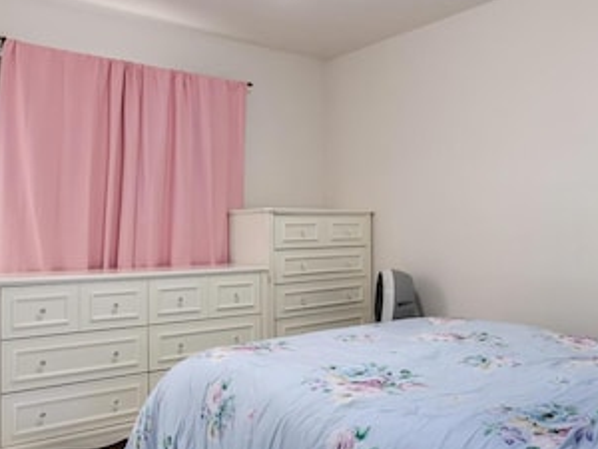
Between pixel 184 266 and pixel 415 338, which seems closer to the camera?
pixel 415 338

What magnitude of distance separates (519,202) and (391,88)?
4.04ft

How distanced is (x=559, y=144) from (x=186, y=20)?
89.7 inches

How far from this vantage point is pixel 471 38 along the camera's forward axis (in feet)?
11.1

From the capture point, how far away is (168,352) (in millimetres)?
3090

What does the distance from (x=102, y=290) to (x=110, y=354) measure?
319 mm

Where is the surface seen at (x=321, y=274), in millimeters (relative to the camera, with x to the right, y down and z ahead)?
(150, 318, 3723)

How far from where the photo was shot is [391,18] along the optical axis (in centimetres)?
354

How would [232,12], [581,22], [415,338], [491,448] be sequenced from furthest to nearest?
[232,12]
[581,22]
[415,338]
[491,448]

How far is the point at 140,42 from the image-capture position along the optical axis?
359cm

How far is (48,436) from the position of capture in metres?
2.76

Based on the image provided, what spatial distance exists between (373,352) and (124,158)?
79.7 inches

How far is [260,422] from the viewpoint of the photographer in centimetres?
157

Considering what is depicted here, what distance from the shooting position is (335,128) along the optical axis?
433cm

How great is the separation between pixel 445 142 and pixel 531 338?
4.99ft

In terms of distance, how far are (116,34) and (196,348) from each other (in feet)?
6.14

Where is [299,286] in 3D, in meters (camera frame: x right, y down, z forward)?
(0.01, 0.38, 3.61)

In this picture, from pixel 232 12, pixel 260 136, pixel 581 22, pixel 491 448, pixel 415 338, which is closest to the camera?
pixel 491 448

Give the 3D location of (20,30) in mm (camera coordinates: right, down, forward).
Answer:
(-1473, -1026, 3204)

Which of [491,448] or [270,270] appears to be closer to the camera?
[491,448]

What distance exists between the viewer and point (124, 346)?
9.71 feet

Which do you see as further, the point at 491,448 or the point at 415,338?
the point at 415,338

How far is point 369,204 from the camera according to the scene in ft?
13.3
